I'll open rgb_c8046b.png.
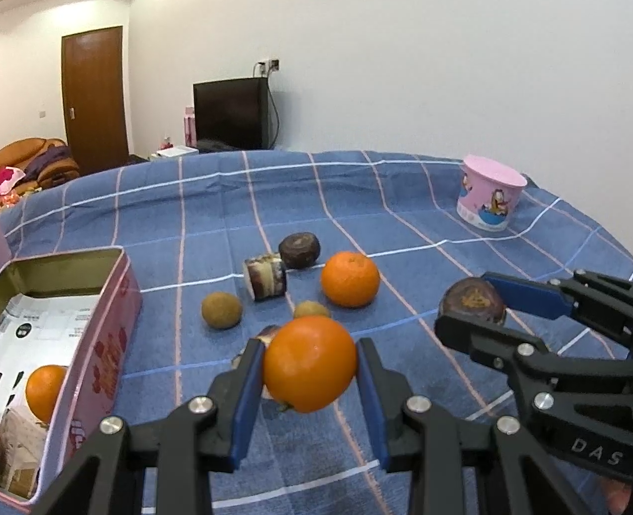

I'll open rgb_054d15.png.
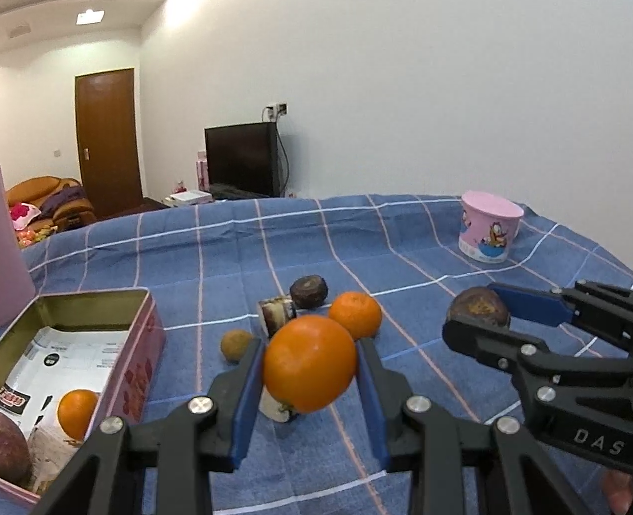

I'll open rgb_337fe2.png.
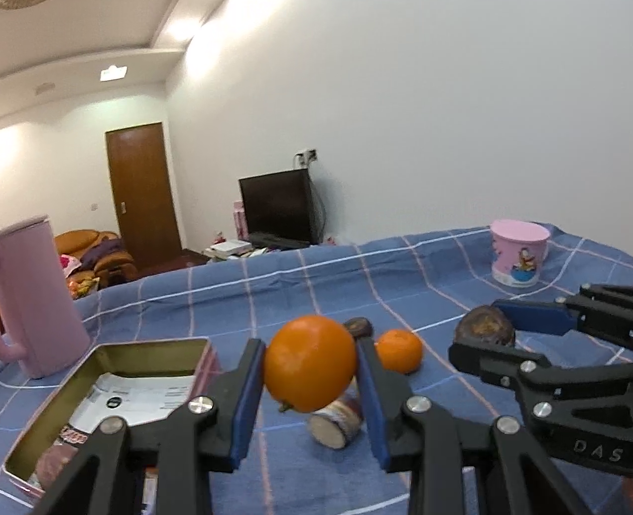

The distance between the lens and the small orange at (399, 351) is 10.0 in.
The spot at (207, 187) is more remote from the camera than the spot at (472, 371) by 117.7 in.
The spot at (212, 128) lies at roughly 107.0 in from the camera.
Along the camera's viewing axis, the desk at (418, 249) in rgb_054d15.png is 17.4 in out.
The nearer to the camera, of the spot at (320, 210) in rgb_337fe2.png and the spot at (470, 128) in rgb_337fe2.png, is the spot at (470, 128) in rgb_337fe2.png.
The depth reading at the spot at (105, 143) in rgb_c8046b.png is 127.1 in.
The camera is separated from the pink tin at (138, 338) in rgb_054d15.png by 7.5 in.
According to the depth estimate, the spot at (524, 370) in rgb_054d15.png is 3.7 in from the camera.
